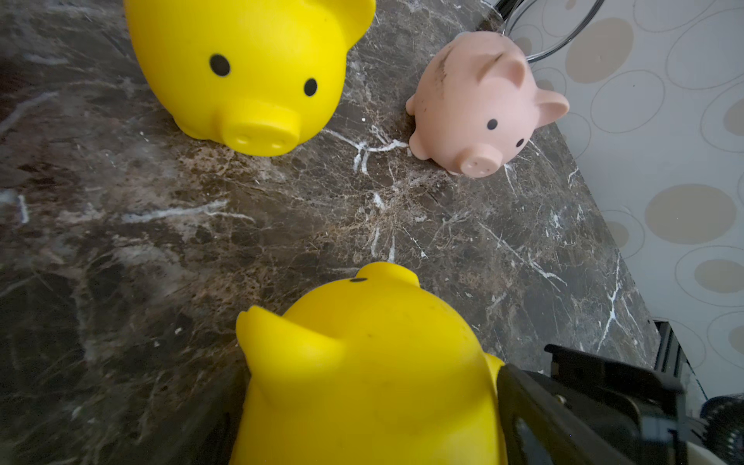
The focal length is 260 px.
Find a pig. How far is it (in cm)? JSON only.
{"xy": [244, 63], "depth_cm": 10.3}
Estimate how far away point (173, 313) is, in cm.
12.9
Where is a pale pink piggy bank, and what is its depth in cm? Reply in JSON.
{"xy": [479, 105], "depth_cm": 19.9}
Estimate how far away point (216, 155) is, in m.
0.163
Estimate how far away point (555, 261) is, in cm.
35.2
